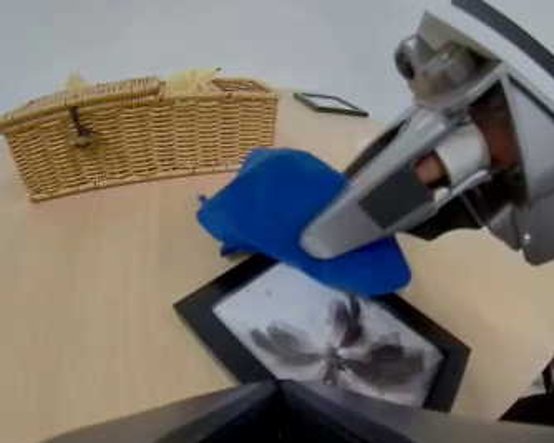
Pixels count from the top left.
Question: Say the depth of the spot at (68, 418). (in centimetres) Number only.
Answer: 7.9

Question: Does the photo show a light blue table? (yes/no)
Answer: no

